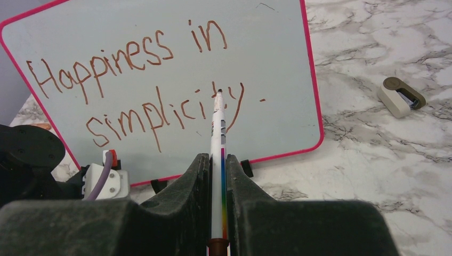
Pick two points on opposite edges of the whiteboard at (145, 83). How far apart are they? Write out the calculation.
Physical span ≈ 42.0 cm
Opposite edges: (37, 100), (312, 59)
Span in pixels = √((312 - 37)² + (100 - 59)²) = 278 px
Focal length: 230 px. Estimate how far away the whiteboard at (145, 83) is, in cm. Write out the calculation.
Depth = focal length · physical span / span in pixels = 230 · 42.0 / 278 = 34.7 cm
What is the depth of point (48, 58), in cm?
33.0
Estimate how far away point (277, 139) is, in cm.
36.1
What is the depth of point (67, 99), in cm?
35.3
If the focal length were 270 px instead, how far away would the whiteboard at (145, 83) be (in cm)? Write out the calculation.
Depth = focal length · physical span / span in pixels = 270 · 42.0 / 278 = 40.8 cm
